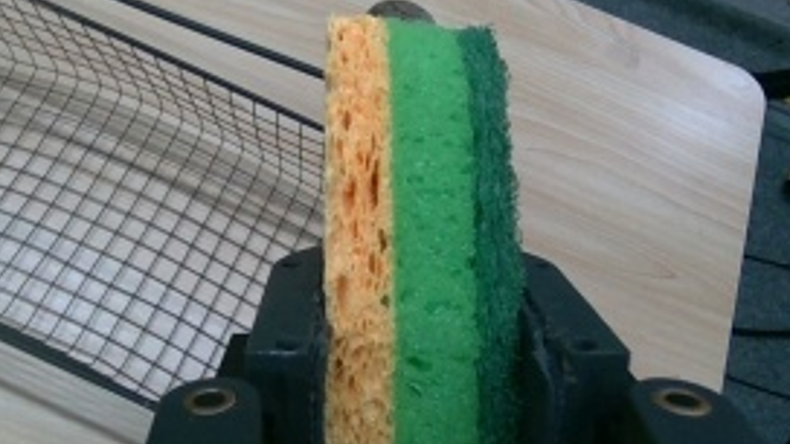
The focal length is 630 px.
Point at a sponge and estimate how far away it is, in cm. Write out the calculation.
Position in the image: (422, 274)
Opposite edges: (325, 292), (517, 294)
Size in the image = √((517 − 325)² + (294 − 292)²) = 192 px
Real size ≈ 2.6 cm
Distance = focal length × real size ÷ size in the image = 630 × 2.6 ÷ 192 = 8.5 cm
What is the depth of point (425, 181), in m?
0.08
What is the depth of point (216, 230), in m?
0.34
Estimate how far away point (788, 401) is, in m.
1.00
